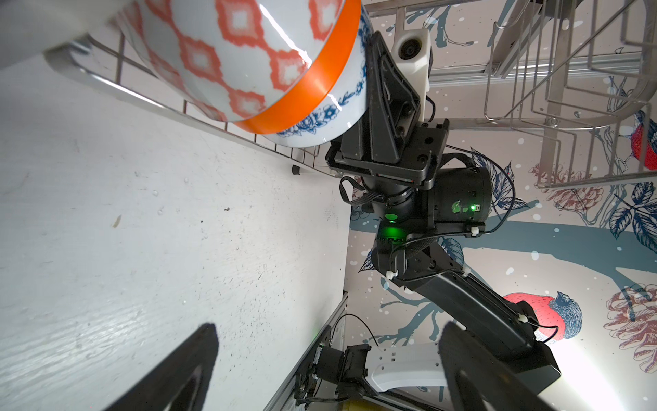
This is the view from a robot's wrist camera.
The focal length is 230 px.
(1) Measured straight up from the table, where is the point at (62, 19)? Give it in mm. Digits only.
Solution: 103
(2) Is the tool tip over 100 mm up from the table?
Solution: Yes.
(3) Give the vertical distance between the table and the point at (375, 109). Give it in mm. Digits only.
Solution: 154
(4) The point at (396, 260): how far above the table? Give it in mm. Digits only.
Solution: 175
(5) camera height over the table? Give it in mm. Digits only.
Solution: 182
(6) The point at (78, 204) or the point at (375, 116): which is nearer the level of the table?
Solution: point at (78, 204)
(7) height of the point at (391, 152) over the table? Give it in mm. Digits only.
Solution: 166
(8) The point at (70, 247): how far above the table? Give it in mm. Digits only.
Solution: 0
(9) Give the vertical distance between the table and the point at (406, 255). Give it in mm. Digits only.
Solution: 186
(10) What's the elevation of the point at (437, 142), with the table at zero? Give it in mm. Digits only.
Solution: 199
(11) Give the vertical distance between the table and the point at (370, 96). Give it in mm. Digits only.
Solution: 151
